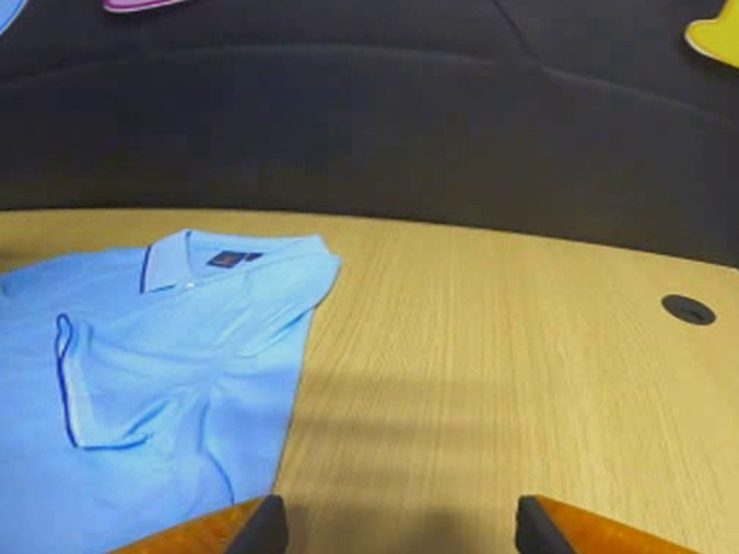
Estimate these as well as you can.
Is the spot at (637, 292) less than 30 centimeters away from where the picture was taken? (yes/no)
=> no
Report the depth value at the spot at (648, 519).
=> 19.5 centimeters
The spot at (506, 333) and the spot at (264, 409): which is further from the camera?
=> the spot at (506, 333)
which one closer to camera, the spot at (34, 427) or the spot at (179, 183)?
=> the spot at (34, 427)
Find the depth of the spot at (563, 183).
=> 47.0 centimeters
